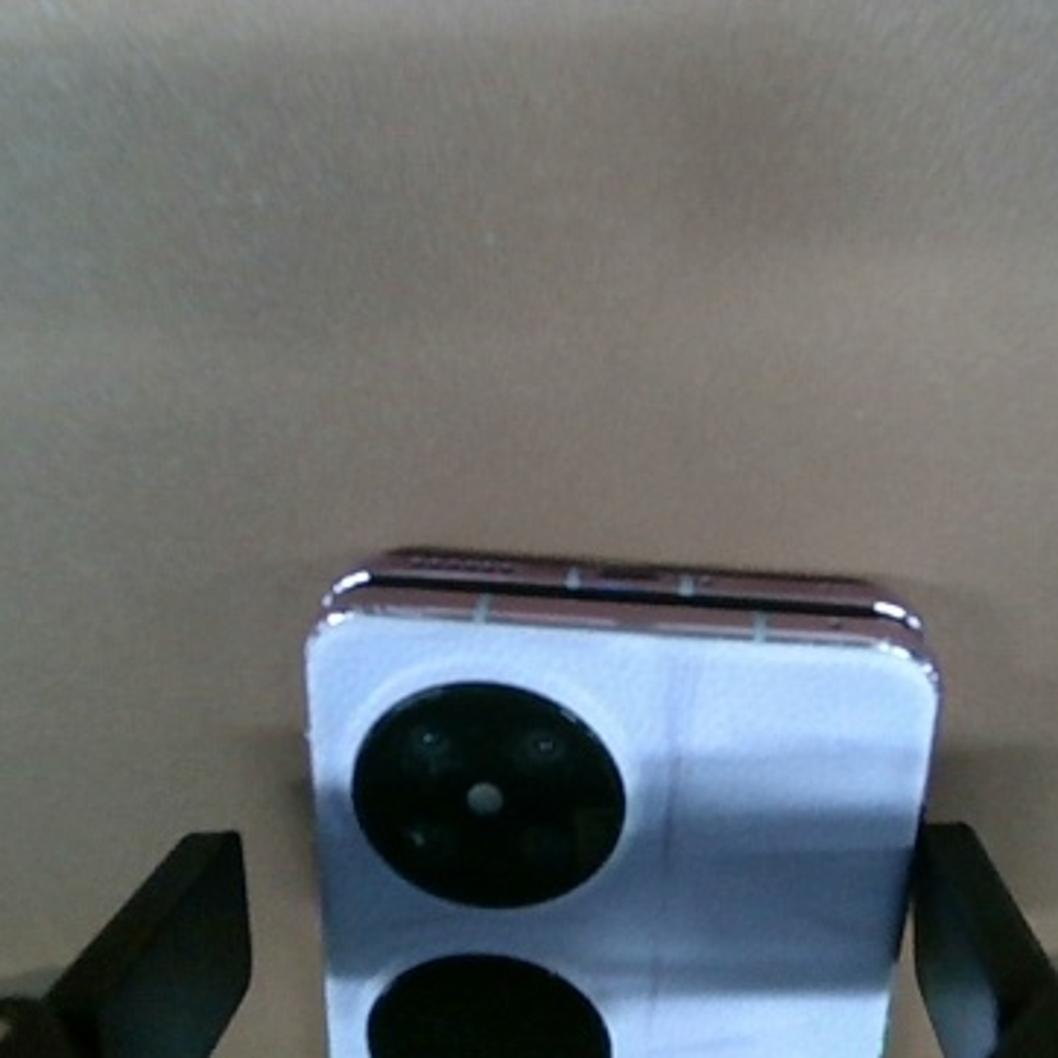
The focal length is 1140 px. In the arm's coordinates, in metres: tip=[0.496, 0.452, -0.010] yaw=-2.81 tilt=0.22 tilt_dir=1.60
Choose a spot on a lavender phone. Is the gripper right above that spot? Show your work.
Lavender phone: pixel (623, 872)
Where the gripper would land: (581, 845)
Gap right in the image ≈ 0.008 m
Gap up in the image ≈ 0.018 m (measured in the arm's xy plane; from this camera angle, the point appears below the landing spot)
Image right, in the arm's axes = (cos(yaw), sin(yaw)) = (cos(-2.81), sin(-2.81)) = (-0.946, -0.326)
Image up, in the arm's axes = (-sin(yaw), cos(yaw)) = (0.326, -0.946)
Move = gap right · image right + gap up · image up = 0.008 · (-0.946, -0.326) + 0.018 · (0.326, -0.946) = (-0.002, -0.020) m
Goal = tip + move = (0.496, 0.452) + (-0.002, -0.020) = (0.494, 0.432) m
Distance to move = √((-0.002)² + (-0.020)²) = 0.02010 m
Lined up (within 0.02 m)? 0.02010 ≥ 0.02, so no
